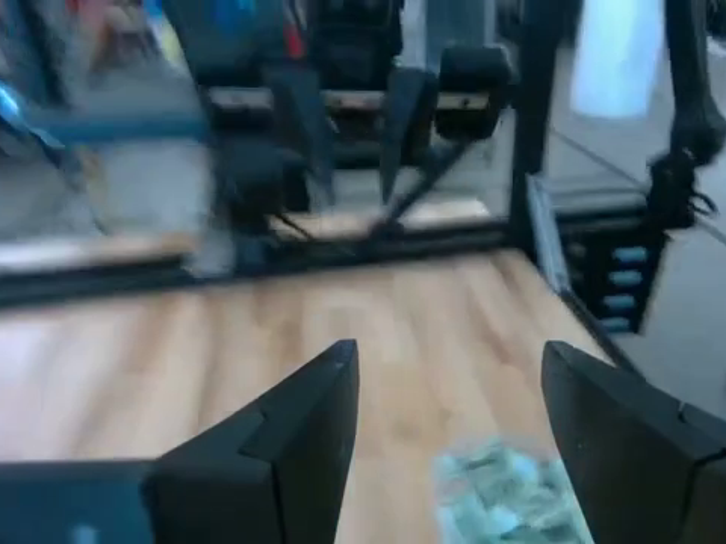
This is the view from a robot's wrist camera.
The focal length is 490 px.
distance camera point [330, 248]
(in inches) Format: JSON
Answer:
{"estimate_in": 26.5}
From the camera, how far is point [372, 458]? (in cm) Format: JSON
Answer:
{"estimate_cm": 39.5}
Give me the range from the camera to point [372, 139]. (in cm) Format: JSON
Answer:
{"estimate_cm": 30.7}
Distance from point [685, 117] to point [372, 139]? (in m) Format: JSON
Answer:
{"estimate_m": 0.544}
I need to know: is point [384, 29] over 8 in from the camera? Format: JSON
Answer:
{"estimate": true}
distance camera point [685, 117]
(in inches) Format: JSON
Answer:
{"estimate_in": 24.4}
